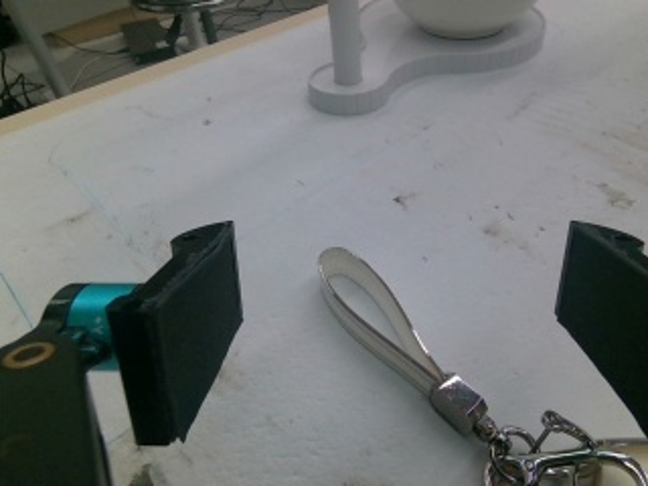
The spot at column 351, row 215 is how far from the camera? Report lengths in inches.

The camera is 9.1 in from the spot at column 351, row 215.

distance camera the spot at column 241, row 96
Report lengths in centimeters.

33.6 cm.

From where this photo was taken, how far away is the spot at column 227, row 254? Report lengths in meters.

Depth: 0.098 m.

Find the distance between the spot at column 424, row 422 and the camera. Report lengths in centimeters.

About 15.3 cm from the camera.

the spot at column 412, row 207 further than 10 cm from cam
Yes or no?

Yes

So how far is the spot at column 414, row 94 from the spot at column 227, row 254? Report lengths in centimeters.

Best guess: 26.1 cm.

